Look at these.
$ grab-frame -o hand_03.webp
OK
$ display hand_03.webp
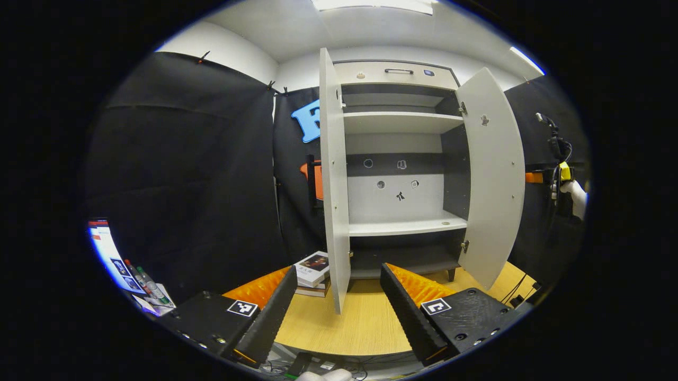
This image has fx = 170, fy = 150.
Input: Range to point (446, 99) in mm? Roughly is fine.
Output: around 519mm
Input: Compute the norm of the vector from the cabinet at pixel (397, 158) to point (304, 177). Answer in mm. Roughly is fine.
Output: around 589mm
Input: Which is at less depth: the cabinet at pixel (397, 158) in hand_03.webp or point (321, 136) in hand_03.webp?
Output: point (321, 136) in hand_03.webp
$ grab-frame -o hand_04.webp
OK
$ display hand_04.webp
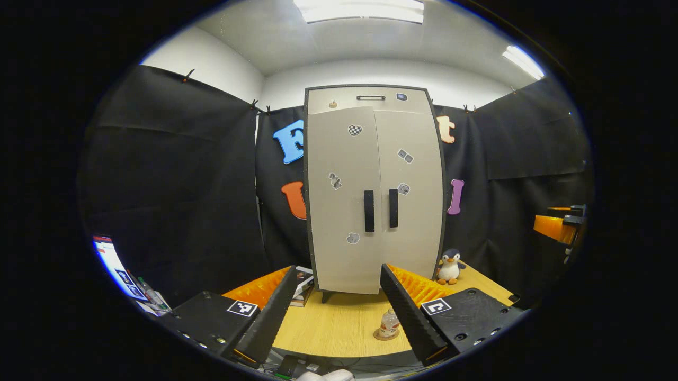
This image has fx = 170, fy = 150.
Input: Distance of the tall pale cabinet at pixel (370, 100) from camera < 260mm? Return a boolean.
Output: false
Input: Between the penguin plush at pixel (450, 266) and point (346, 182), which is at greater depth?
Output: the penguin plush at pixel (450, 266)
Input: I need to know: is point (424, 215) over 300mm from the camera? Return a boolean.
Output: true
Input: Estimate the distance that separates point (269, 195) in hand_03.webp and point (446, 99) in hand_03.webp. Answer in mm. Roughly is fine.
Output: around 1132mm
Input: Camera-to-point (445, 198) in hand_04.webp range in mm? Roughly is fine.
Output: around 510mm
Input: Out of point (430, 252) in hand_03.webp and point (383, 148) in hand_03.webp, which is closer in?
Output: point (430, 252) in hand_03.webp
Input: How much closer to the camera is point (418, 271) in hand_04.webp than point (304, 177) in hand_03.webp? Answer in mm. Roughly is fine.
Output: 526mm
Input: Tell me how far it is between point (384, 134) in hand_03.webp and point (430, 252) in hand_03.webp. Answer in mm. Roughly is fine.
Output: around 651mm
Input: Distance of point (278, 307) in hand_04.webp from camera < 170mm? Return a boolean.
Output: true
